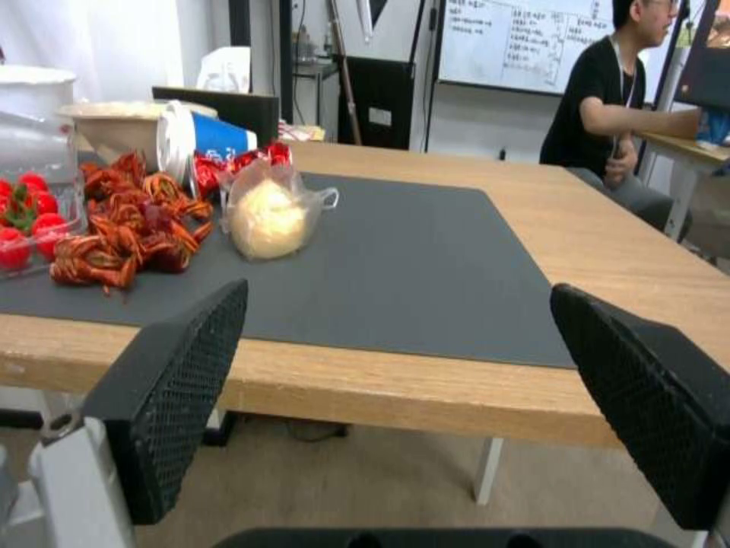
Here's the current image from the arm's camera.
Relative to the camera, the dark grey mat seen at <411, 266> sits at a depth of 14 inches.
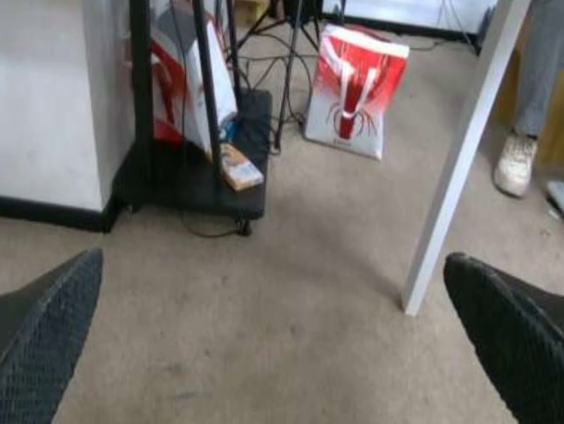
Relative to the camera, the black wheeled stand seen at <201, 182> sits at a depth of 46 inches.
